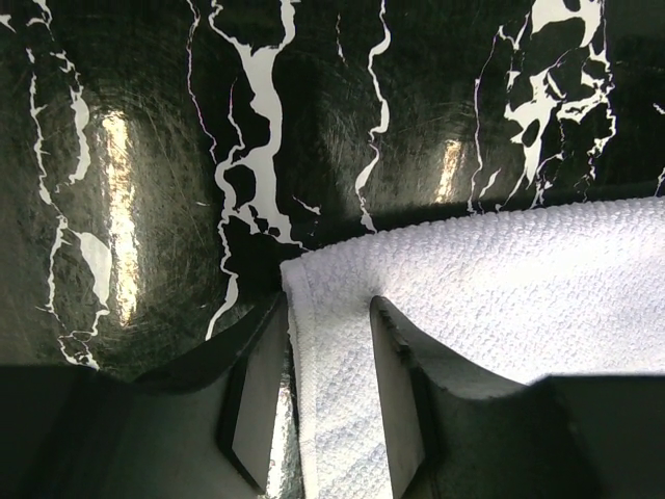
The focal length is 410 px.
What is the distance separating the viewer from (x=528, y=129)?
147 millimetres

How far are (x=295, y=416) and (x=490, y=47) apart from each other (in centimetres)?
16.4

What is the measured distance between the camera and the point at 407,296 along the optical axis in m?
0.158

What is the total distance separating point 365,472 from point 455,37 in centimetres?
18.8

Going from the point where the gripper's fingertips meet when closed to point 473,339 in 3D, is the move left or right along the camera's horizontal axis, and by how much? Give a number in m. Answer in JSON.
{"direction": "right", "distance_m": 0.062}

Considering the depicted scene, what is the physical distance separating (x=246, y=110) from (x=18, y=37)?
0.193 ft

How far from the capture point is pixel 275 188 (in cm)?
13.5

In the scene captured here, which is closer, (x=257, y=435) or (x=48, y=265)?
(x=257, y=435)

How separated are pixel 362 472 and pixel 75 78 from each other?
0.194m

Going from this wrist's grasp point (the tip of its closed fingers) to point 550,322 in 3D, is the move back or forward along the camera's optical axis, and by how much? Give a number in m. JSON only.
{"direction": "forward", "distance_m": 0.033}

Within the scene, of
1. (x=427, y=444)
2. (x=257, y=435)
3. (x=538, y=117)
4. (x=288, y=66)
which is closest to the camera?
(x=427, y=444)

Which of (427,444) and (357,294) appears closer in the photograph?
(427,444)

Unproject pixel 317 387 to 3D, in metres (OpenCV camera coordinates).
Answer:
(-0.007, 0.054, 0.164)

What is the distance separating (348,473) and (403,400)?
134mm

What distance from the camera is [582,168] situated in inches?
6.33

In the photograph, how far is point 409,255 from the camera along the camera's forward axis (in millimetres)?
151

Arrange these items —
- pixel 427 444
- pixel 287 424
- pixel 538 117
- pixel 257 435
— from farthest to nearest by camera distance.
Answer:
pixel 287 424
pixel 538 117
pixel 257 435
pixel 427 444

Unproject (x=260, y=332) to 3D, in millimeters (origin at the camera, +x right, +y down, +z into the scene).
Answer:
(-19, 20, 102)

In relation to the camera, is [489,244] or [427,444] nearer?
[427,444]

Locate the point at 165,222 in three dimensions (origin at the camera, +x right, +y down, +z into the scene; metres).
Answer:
(-0.055, -0.010, 0.131)

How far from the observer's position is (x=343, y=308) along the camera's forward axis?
0.501ft

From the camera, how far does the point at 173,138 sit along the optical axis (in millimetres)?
121

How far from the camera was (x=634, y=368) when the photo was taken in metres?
0.210

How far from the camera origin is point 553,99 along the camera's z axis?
14.5 cm

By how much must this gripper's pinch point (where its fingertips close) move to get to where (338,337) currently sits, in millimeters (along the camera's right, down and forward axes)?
(3, 13, 8)

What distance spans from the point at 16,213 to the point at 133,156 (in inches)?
1.53

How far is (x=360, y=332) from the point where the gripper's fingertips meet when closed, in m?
0.019
